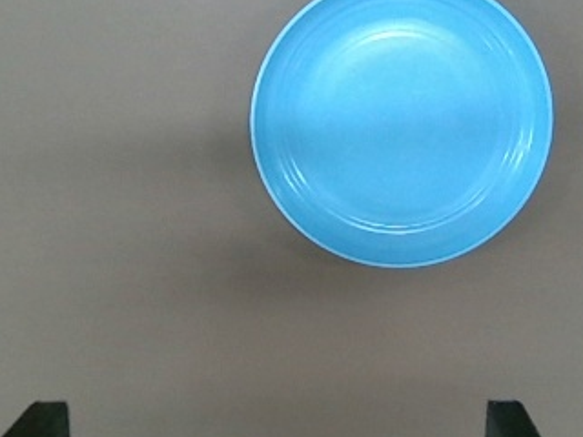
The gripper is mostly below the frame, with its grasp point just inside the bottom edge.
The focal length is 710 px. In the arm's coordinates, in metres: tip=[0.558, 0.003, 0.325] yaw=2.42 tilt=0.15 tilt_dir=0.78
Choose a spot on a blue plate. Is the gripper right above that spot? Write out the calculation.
Blue plate: at (401, 110)
Spot straight below the gripper: (313, 128)
Error right in the picture ~ 0.060 m
Error up in the picture ~ 0.010 m
Picture right, in the arm's axes = (cos(yaw), sin(yaw)) = (cos(2.42), sin(2.42)) = (-0.751, 0.661)
Picture up, in the arm's axes = (-sin(yaw), cos(yaw)) = (-0.661, -0.751)
Move = error right * picture right + error up * picture up = 0.060 * (-0.751, 0.661) + 0.010 * (-0.661, -0.751) = (-0.052, 0.032) m
Target = tip + move = (0.558, 0.003) + (-0.052, 0.032) = (0.506, 0.035) m
Length of the move = sqrt((-0.052)**2 + 0.032**2) = 0.061 m
Lined up (within 0.02 m)? 0.061 >= 0.02, so no
